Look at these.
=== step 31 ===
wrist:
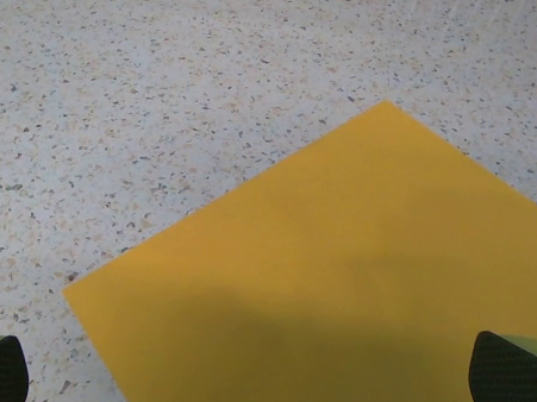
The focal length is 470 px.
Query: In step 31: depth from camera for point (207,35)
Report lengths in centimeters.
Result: 29.7 centimeters.
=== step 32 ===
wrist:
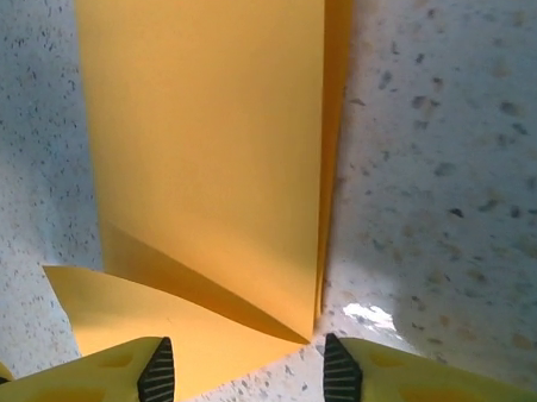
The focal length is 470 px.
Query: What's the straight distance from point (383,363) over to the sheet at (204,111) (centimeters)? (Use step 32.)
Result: 7.5 centimeters.
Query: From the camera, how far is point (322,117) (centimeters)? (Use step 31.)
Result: 25.7 centimeters.
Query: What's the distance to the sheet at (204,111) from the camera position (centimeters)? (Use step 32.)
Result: 12.1 centimeters.
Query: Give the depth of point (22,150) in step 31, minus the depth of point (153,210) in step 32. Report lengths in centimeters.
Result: 7.9 centimeters.
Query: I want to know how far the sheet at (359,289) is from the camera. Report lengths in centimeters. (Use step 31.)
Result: 19.4 centimeters.
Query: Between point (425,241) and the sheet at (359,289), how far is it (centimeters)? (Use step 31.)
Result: 4.1 centimeters.
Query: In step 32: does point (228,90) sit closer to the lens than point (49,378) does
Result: No.
